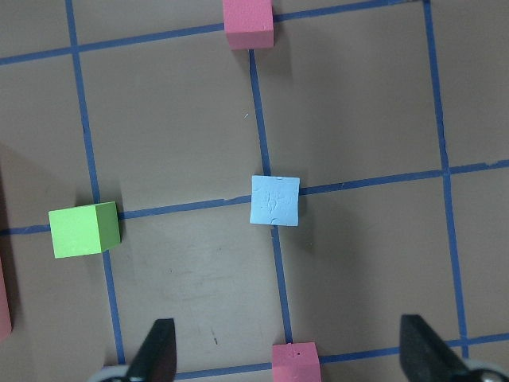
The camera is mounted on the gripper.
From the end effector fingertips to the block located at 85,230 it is 14.5in.
